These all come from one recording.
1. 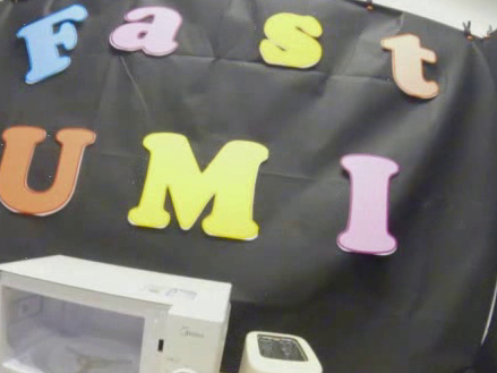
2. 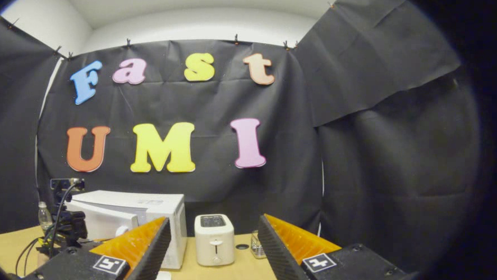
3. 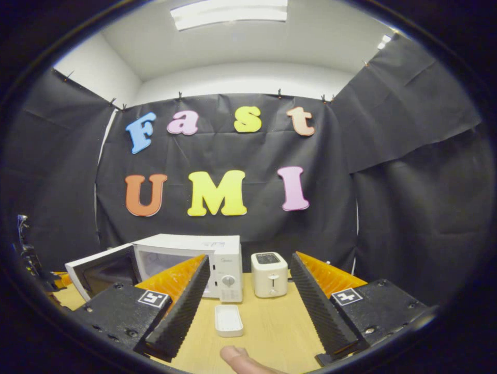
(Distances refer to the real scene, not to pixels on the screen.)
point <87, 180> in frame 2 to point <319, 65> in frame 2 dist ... 166.1 centimetres
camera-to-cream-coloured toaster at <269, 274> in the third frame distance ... 52.0 centimetres
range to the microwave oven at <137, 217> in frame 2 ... 39.3 centimetres
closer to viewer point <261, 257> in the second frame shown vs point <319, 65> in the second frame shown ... point <261, 257> in the second frame shown
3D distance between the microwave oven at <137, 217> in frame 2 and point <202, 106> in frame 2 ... 80.0 centimetres
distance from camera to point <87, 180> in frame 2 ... 70.0 centimetres
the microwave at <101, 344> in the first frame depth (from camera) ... 70.1 centimetres
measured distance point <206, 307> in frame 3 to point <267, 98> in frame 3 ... 155.8 centimetres
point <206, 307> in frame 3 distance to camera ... 43.2 centimetres
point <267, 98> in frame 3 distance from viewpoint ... 119.3 centimetres
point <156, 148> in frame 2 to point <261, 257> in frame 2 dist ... 80.2 centimetres
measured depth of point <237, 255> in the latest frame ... 48.2 centimetres
